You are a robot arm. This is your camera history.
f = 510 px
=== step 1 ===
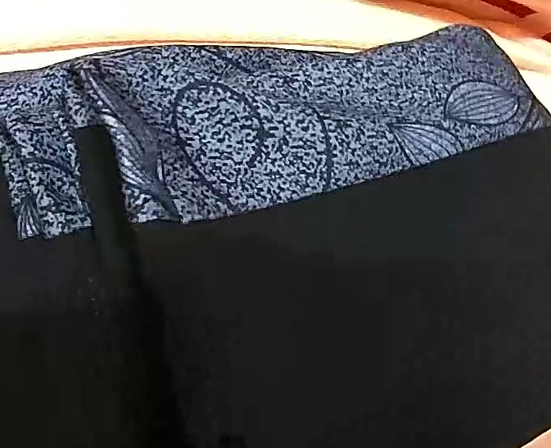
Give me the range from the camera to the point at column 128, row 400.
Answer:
121 millimetres
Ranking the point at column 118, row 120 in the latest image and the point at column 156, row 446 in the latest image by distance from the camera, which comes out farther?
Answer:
the point at column 118, row 120 in the latest image
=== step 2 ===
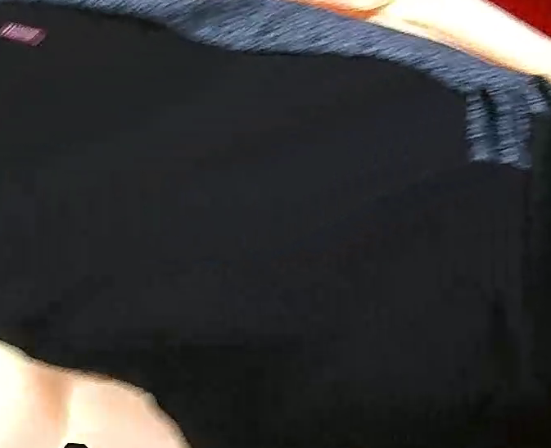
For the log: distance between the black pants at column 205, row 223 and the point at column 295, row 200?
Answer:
39 millimetres
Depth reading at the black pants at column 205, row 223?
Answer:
205 millimetres
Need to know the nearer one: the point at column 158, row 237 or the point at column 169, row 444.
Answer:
the point at column 169, row 444
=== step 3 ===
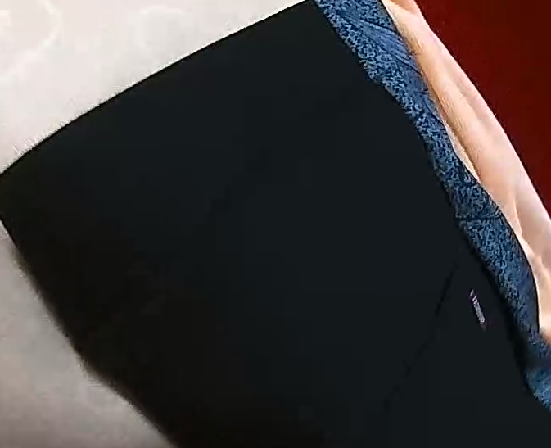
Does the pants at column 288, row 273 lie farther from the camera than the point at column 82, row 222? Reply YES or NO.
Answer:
YES
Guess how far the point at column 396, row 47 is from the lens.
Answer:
237 millimetres
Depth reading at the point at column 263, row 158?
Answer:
184 millimetres
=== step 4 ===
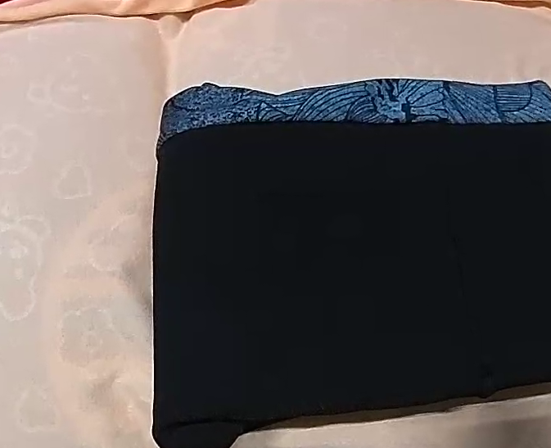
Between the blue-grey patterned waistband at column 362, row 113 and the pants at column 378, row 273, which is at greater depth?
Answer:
the blue-grey patterned waistband
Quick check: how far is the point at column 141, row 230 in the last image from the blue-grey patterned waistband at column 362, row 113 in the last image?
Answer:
175 millimetres
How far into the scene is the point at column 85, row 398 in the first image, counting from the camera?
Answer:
119 millimetres
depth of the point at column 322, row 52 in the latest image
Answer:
427 millimetres
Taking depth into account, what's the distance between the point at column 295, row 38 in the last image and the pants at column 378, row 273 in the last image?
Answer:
265 millimetres
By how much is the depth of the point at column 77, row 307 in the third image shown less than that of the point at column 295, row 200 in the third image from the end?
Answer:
77 millimetres
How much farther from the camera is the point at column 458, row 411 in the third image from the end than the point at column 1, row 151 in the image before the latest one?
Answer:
52 millimetres
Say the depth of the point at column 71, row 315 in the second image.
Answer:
181 millimetres
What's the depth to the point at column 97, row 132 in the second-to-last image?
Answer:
154 millimetres
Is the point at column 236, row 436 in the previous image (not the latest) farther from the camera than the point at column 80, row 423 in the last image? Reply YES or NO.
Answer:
NO
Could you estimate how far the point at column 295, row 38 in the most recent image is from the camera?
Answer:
438 millimetres
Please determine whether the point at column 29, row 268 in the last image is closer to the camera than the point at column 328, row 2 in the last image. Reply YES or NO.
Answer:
YES
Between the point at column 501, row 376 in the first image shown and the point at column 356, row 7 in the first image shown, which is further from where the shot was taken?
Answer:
the point at column 356, row 7 in the first image shown
